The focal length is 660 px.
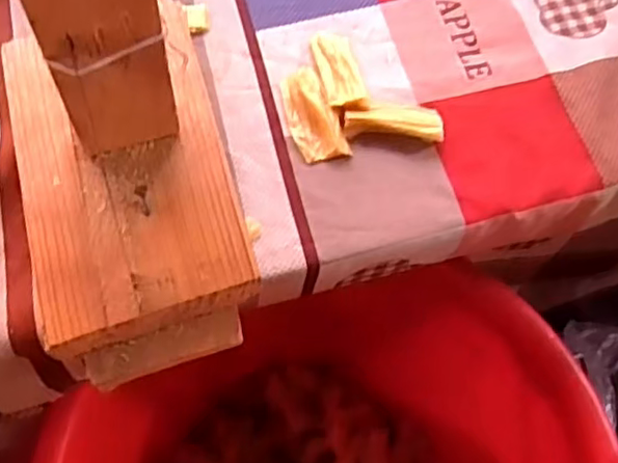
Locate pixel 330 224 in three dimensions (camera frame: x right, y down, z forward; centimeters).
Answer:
(1.1, -0.3, 32.4)

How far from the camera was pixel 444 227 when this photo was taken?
326 millimetres

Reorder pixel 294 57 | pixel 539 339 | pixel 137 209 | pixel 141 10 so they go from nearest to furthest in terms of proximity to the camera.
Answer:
pixel 141 10, pixel 137 209, pixel 294 57, pixel 539 339

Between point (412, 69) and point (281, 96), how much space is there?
76mm

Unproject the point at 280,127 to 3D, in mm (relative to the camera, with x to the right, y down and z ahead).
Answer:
(-15, -55, 345)

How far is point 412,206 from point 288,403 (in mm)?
293

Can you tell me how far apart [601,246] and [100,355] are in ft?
1.461

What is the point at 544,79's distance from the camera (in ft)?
1.212

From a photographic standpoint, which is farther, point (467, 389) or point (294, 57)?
point (467, 389)

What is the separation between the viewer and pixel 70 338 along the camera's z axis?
0.251 metres

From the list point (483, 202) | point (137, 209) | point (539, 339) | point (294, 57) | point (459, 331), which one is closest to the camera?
point (137, 209)

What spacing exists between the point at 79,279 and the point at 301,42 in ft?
0.626

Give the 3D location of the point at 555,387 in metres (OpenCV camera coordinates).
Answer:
(0.148, 0.094, 0.399)

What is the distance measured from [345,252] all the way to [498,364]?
0.179 m

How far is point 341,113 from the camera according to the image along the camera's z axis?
344 millimetres

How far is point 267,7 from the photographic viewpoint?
1.254 feet

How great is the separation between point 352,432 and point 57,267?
14.05 inches

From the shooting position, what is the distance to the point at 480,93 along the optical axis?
0.362m

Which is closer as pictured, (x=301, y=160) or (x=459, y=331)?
(x=301, y=160)

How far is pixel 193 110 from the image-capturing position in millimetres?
298

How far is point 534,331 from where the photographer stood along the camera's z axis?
408 mm

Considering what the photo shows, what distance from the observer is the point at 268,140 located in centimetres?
34.2

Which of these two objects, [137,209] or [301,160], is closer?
[137,209]
